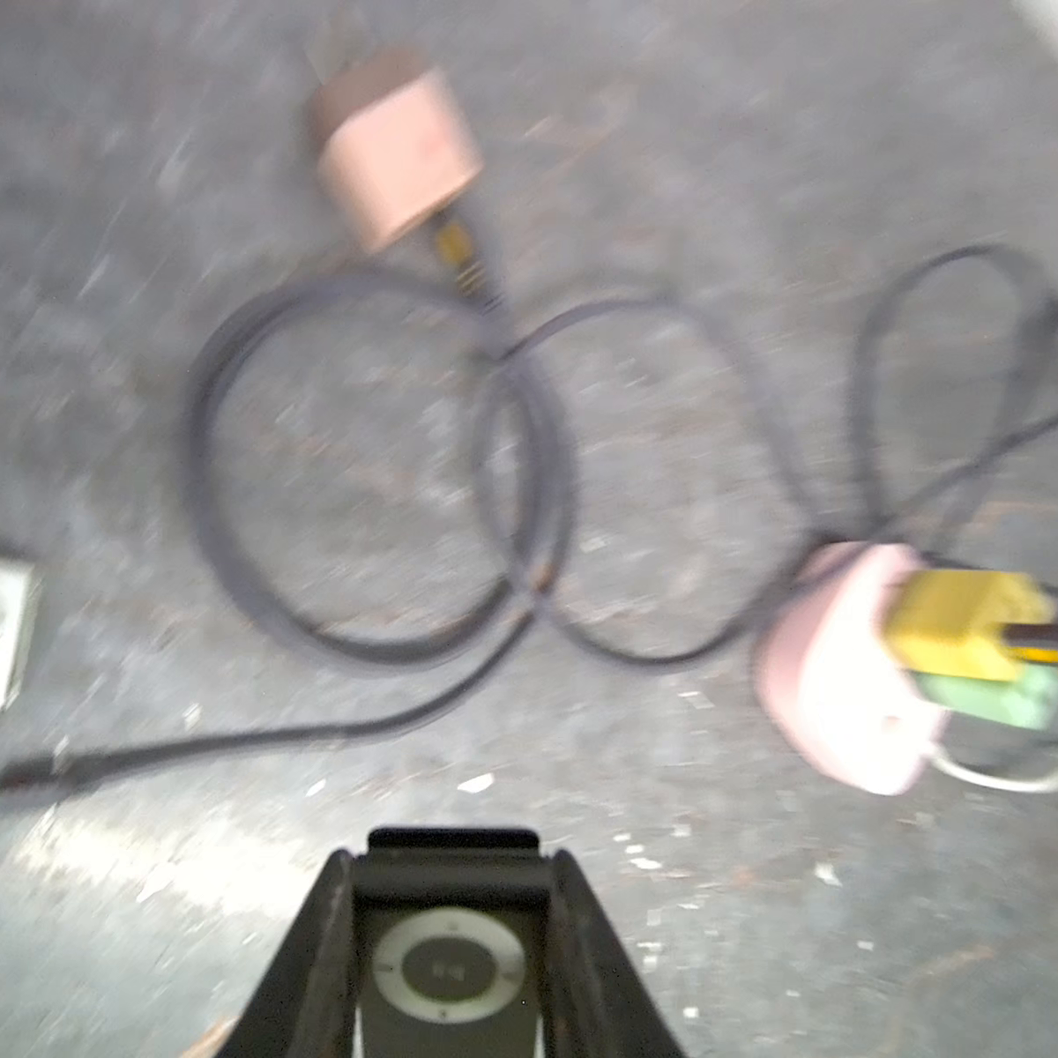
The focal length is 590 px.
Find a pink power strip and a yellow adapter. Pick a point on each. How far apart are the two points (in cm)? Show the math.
Pink power strip: at (837, 692), depth ≈ 27.6 cm
Yellow adapter: at (954, 607), depth ≈ 25.8 cm
Gap across the image ≈ 5.6 cm
Depth gap = 27.6 - 25.8 = 1.8 cm
Distance = sqrt(gap across the image^2 + depth gap^2) = sqrt(5.6^2 + 1.8^2) = 5.9 cm
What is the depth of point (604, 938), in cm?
7.0
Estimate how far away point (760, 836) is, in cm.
30.0
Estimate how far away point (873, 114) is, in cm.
32.1
